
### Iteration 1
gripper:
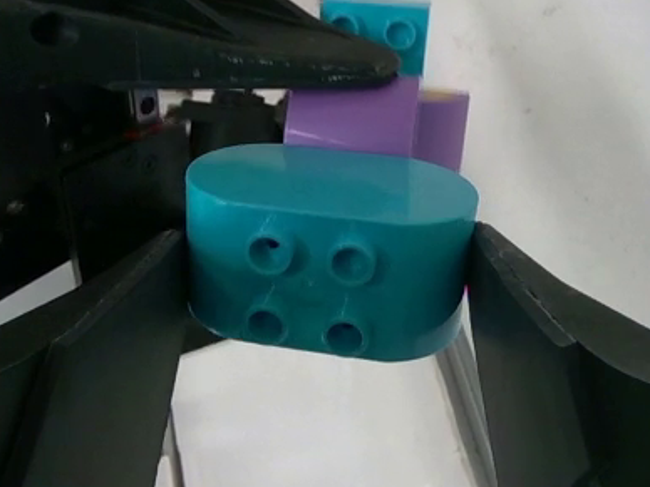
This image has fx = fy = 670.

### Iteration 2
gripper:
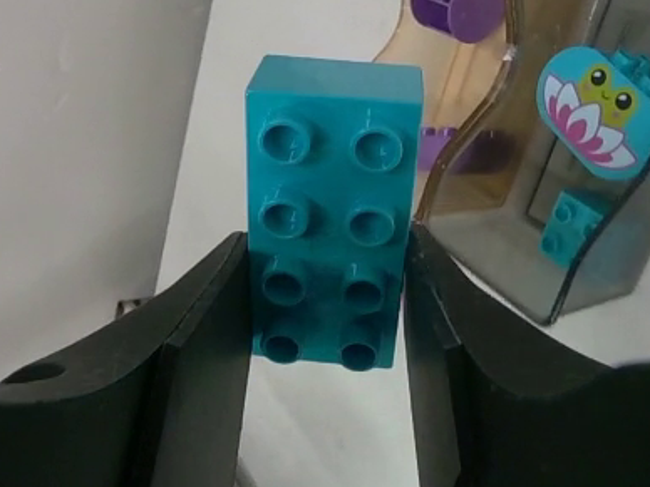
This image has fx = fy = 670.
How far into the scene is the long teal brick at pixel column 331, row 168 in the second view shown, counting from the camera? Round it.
12 cm
